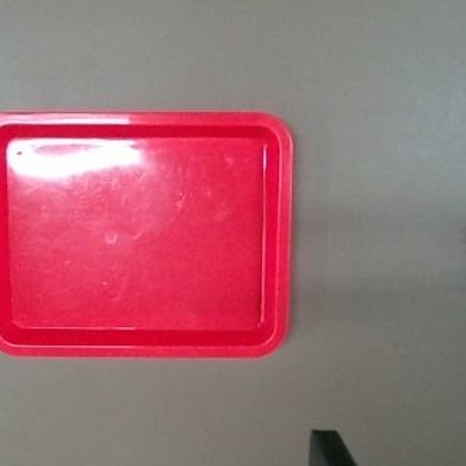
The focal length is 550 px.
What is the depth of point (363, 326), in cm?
63.5
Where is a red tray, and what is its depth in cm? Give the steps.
Pixel: (136, 227)
Edges: (134, 114), (134, 354)
Size in the image = 354 − 114 = 240 px
True size ≈ 26.1 cm
Depth = focal length × true size / size in the image = 550 × 26.1 / 240 = 59.8 cm
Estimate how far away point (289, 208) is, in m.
0.589
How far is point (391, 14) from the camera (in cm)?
58.6
